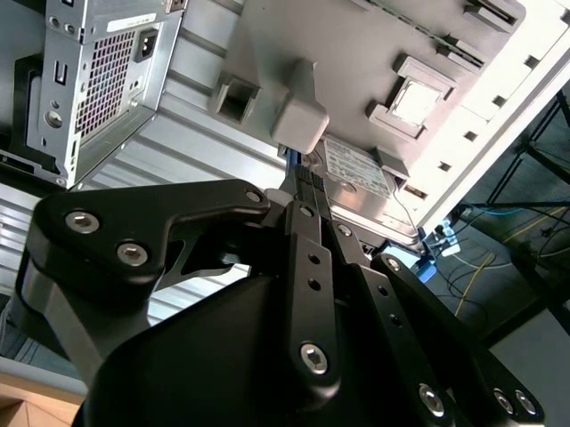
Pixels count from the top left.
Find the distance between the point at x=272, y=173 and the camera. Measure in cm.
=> approximately 39cm
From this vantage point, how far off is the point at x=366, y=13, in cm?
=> approximately 30cm
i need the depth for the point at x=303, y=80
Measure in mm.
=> approximately 256mm
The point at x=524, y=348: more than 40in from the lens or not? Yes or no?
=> yes
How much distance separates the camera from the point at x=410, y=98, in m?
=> approximately 0.32m
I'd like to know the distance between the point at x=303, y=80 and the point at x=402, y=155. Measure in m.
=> approximately 0.16m
